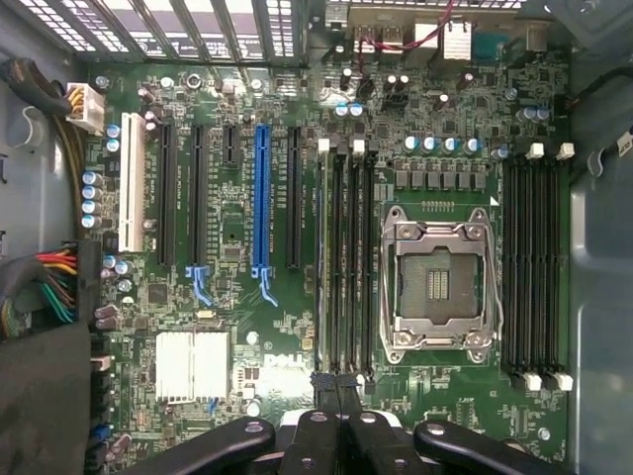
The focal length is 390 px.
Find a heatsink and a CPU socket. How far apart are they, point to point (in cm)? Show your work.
Heatsink: pixel (192, 360), depth ≈ 24.5 cm
CPU socket: pixel (438, 284), depth ≈ 25.7 cm
Difference across the image ≈ 16.6 cm
Depth difference = 25.7 - 24.5 = 1.2 cm
Straight-line distance = √(difference across the image² + depth difference²) = √(16.6² + 1.2²) = 16.6 cm
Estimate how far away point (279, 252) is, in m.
0.256
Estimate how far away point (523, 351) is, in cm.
25.7
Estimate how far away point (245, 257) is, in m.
0.256
